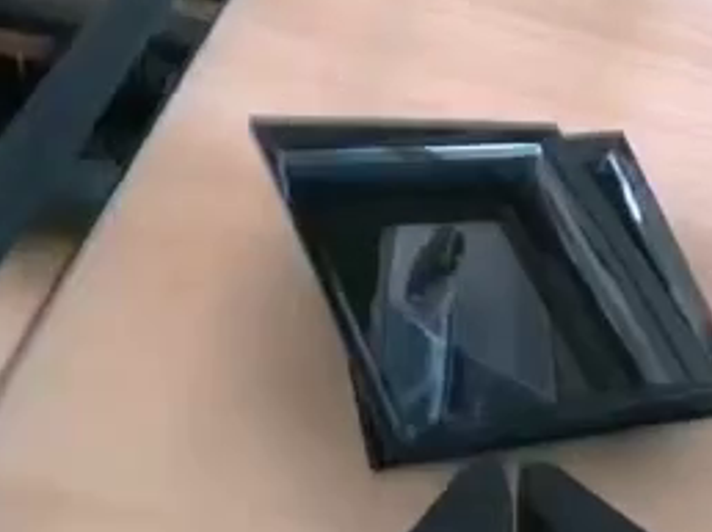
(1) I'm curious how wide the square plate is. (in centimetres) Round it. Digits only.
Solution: 6
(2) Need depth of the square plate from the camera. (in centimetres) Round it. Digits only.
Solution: 16
